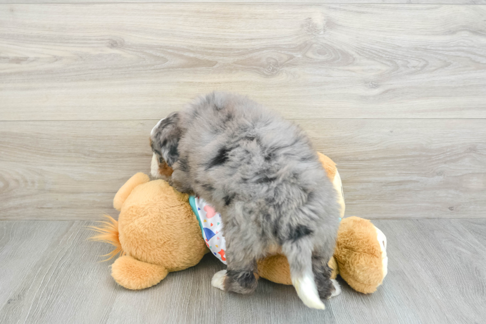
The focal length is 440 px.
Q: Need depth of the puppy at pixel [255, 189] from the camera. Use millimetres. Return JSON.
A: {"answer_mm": 576}
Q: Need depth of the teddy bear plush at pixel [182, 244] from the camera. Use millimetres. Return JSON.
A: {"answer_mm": 706}
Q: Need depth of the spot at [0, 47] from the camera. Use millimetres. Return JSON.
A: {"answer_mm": 792}
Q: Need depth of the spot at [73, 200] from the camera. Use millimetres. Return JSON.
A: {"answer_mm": 877}
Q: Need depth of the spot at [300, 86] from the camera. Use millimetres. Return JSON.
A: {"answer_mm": 808}
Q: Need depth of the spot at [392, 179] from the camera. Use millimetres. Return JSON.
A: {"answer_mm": 867}
